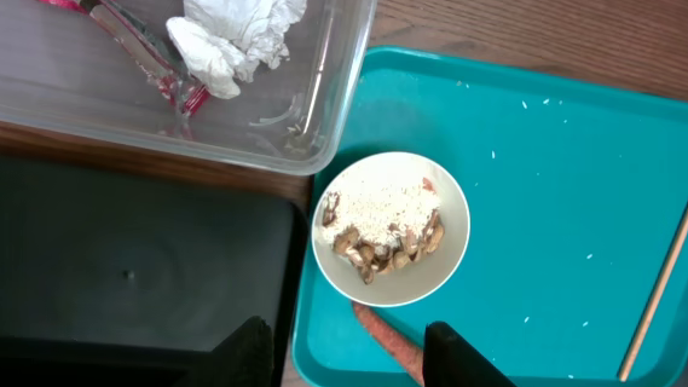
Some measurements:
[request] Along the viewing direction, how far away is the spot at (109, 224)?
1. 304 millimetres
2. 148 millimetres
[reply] 1.
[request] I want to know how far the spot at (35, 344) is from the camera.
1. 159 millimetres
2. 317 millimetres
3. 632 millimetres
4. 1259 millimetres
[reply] 2.
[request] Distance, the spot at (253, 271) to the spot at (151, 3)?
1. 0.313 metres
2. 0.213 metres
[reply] 2.
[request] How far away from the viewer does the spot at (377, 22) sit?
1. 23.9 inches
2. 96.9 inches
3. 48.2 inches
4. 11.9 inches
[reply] 4.
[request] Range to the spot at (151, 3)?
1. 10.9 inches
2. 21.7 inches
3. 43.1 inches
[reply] 1.
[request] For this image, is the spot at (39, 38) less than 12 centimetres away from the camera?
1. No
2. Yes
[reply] 1.
